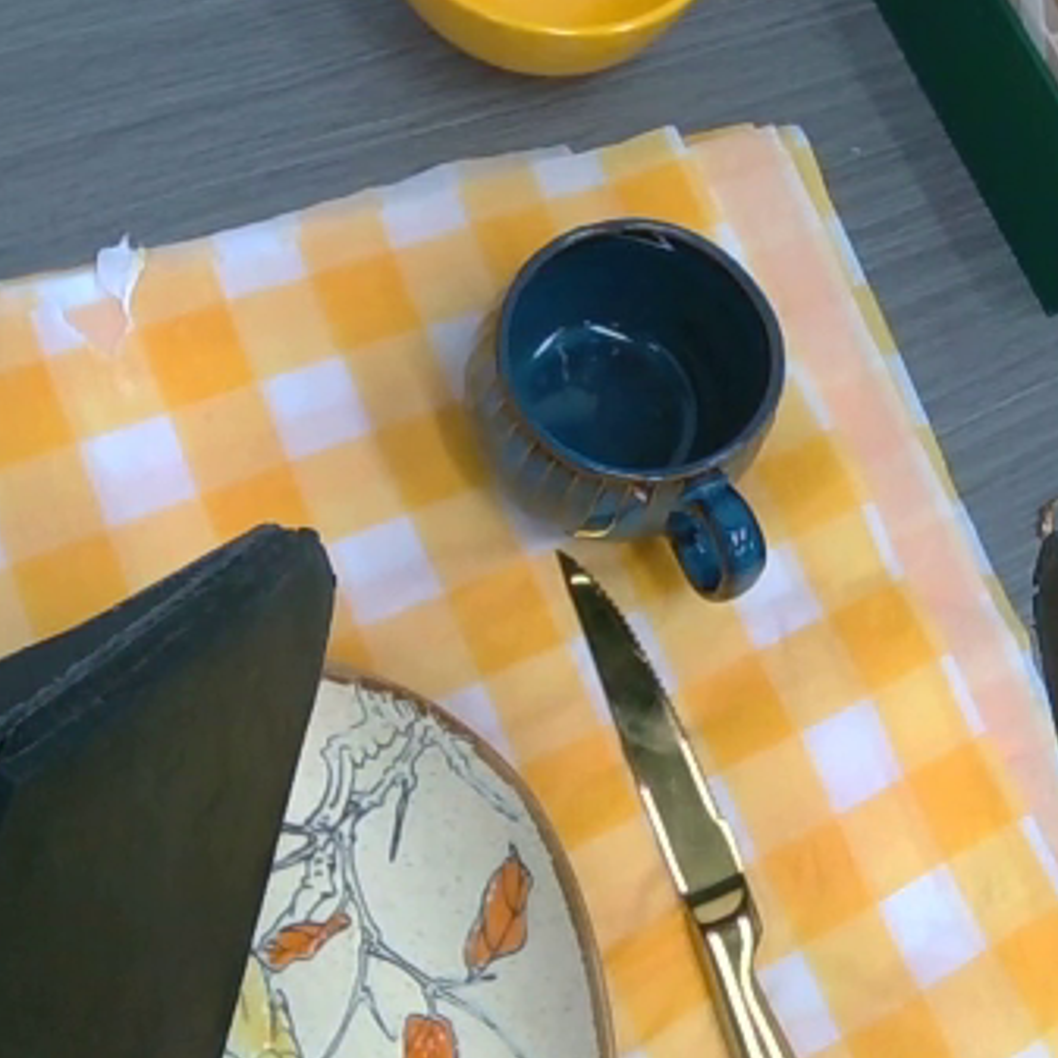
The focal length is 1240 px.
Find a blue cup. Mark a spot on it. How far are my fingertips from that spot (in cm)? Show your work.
Where the fingertips would meet: pixel (678, 556), depth ≈ 14.9 cm
Blue cup: pixel (629, 359), depth ≈ 38.0 cm
Forward = object depth − fingertip depth = 38.0 − 14.9 = 23.1 cm
Right of the fingertips ≈ -2.0 cm
Down from the fingertips ≈ -3.2 cm
Total distance = √(forward² + right² + down²) = √(23.1² + (-2.0)² + (-3.2)²) = 23.4 cm
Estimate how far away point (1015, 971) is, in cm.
34.8
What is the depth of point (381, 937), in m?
0.30
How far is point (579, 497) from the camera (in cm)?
31.9
